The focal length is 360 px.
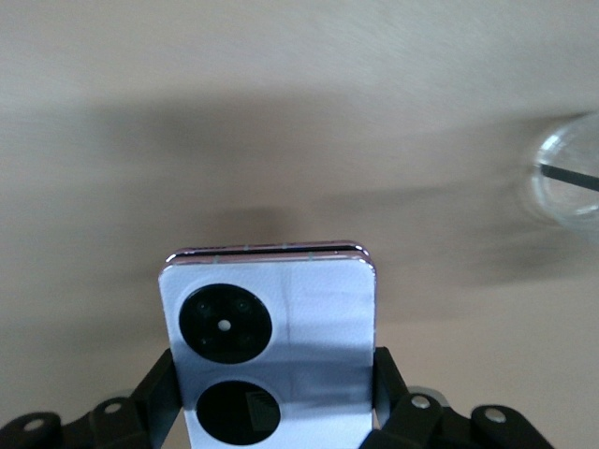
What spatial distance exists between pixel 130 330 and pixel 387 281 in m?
0.17

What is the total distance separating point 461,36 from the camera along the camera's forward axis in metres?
0.17

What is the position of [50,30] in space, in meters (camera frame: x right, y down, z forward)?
(-0.124, -0.096, 0.176)

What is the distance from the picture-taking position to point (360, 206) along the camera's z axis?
0.21m

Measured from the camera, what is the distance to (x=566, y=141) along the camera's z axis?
193 mm

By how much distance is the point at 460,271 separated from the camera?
0.22 metres

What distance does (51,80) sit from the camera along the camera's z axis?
185 mm

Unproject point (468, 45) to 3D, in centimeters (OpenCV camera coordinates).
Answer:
(8.2, -8.9, 17.7)

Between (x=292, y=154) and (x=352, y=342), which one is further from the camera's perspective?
(x=292, y=154)

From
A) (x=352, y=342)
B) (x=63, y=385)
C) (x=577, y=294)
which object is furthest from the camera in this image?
(x=63, y=385)

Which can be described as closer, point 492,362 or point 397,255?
point 397,255

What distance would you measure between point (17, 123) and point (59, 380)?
17.9 centimetres

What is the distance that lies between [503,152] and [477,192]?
0.02 m

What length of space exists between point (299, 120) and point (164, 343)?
173mm

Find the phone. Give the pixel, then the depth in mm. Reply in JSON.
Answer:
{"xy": [309, 298], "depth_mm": 124}

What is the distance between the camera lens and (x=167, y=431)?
0.13 m

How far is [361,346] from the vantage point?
0.426ft

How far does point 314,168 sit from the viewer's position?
0.20m
